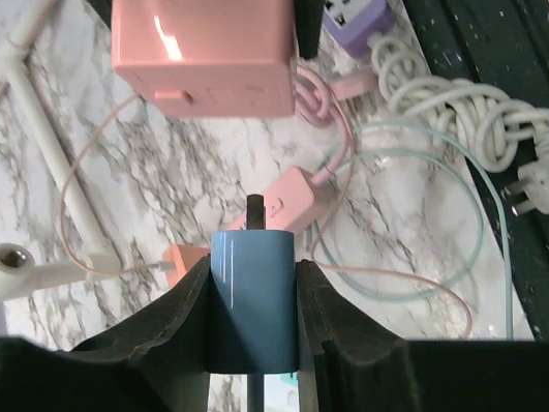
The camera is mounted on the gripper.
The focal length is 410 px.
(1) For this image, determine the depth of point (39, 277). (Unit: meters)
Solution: approx. 0.409 meters
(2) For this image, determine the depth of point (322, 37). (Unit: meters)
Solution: approx. 0.379 meters
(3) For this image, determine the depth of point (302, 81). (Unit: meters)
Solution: approx. 0.361 meters
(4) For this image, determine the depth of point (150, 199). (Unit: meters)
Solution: approx. 0.486 meters
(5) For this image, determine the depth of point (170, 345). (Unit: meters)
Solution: approx. 0.079 meters
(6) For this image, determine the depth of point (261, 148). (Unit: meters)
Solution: approx. 0.410 meters
